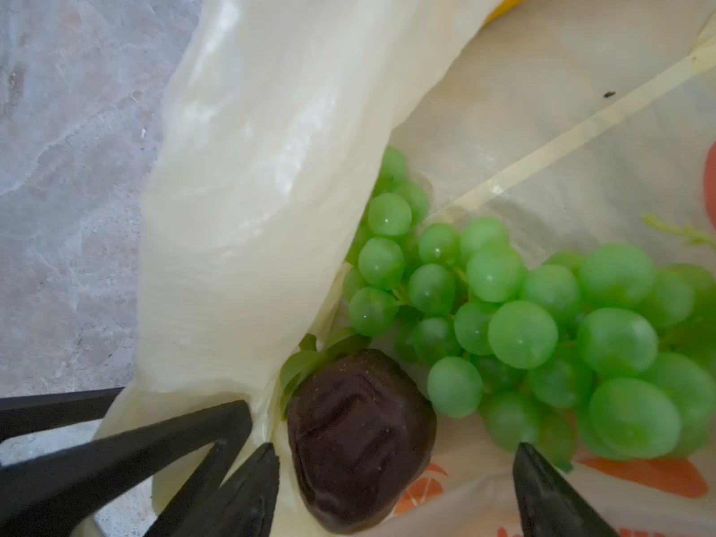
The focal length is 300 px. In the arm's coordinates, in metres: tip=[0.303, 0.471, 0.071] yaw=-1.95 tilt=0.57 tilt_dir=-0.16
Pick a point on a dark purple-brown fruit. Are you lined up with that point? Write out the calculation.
Dark purple-brown fruit: pixel (360, 442)
Where the gripper would land: (397, 455)
Gap right in the image ≈ -0.012 m
Gap up in the image ≈ 0.003 m
Image right, in the arm's axes = (cos(yaw), sin(yaw)) = (cos(-1.95), sin(-1.95)) = (-0.370, -0.929)
Image up, in the arm's axes = (-sin(yaw), cos(yaw)) = (0.929, -0.370)
Move = gap right × image right + gap up × image up = -0.012 × (-0.370, -0.929) + 0.003 × (0.929, -0.370) = (0.007, 0.010) m
Target = tip + move = (0.303, 0.471) + (0.007, 0.010) = (0.310, 0.481) m
Length of the move = √(0.007² + 0.010²) = 0.012 m
Lined up (within 0.02 m)? 0.012 < 0.02, so yes
